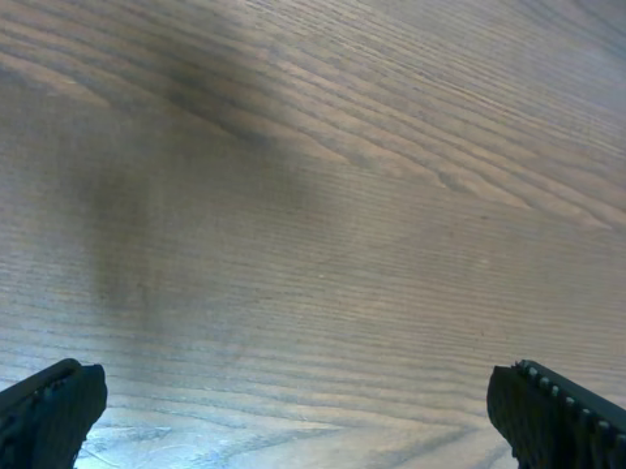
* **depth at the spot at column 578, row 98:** 42.6 cm.
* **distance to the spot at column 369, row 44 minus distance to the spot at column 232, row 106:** 5.2 cm.
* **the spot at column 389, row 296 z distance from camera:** 30.7 cm.
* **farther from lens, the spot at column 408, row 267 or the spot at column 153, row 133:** The spot at column 408, row 267.
